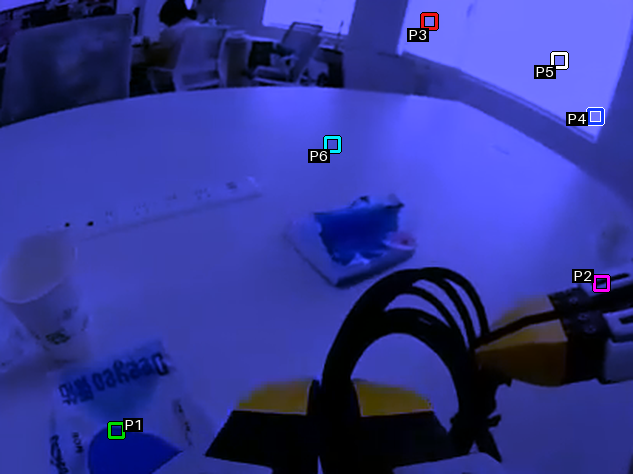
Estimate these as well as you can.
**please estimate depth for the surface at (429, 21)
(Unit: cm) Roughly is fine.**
206

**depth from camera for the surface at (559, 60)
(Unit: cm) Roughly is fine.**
138

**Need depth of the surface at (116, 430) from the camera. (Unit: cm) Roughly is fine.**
17

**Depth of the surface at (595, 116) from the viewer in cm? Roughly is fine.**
130

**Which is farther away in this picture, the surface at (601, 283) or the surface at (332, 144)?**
surface at (332, 144)

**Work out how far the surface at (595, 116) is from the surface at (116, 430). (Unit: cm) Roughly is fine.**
226

